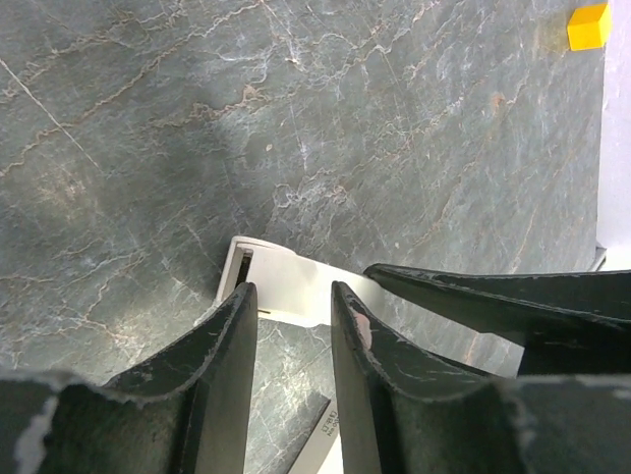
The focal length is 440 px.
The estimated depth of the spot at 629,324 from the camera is 127 mm.
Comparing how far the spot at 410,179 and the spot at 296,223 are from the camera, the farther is the spot at 410,179.
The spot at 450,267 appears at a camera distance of 305 mm.
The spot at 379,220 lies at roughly 241 mm from the camera.
